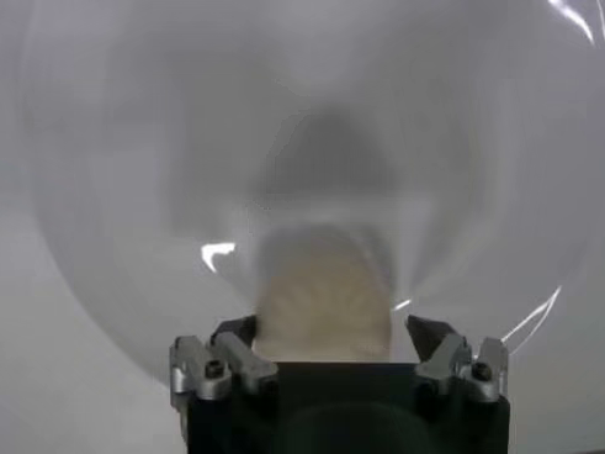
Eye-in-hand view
how far away is the spot at [601, 390] from the plate at pixel [139, 185]
~0.337 metres
how far away is the spot at [391, 52] from the spot at [148, 40]
~0.132 metres
how far away is the spot at [175, 200] from the spot at [122, 305]
~0.070 metres
how far away is the spot at [126, 43] from the spot at [250, 258]
~0.133 metres
Report the depth value at the plate at pixel [139, 185].
~0.231 metres
Is distance camera to the spot at [122, 305] smaller than 0.1 metres? Reply YES or NO.
NO
From the camera's point of view, is the spot at [250, 258] more than 0.1 metres away? Reply YES or NO.
YES
